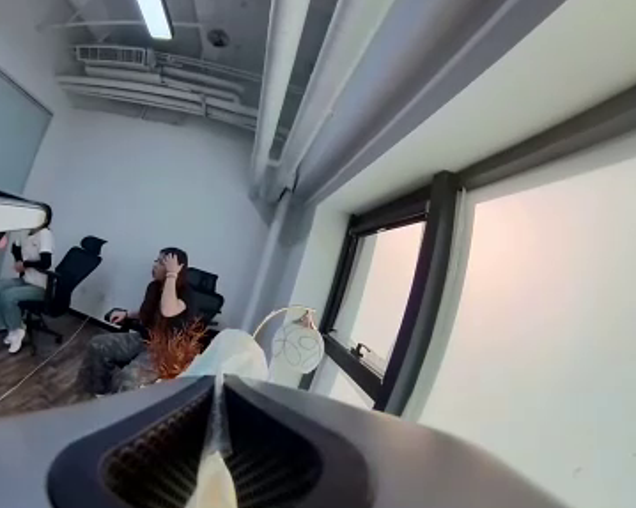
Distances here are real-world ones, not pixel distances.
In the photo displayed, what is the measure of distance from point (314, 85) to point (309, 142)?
440mm

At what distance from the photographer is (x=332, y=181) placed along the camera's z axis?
1835mm

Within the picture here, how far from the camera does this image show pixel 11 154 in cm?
156.0

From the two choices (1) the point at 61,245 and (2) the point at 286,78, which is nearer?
(2) the point at 286,78

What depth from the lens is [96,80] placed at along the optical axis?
6.379 feet

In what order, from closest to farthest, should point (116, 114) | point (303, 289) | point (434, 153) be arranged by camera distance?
point (434, 153) < point (303, 289) < point (116, 114)

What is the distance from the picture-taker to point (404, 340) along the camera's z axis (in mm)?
1038

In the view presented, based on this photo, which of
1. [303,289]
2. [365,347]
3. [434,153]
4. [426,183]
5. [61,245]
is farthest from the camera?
[61,245]

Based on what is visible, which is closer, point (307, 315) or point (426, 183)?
point (307, 315)

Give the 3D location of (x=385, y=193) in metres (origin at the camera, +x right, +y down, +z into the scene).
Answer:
(0.367, -0.317, 1.486)

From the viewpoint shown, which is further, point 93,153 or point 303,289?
point 93,153

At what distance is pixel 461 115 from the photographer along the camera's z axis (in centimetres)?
75.3

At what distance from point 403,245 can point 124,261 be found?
2704 mm

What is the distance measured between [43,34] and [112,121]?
4.434 feet

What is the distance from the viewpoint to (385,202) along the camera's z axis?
1.602 metres

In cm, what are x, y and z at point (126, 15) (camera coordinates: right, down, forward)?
(-175.4, -258.0, 175.4)

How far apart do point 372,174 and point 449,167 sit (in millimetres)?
343

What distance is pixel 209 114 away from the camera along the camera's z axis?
8.230 ft

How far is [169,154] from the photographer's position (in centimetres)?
262.5

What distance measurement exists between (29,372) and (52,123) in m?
3.038

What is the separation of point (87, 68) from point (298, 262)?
307.9 cm

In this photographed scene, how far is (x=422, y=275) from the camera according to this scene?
1068mm

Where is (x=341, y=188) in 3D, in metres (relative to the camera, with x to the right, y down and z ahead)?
(0.137, -0.366, 1.546)
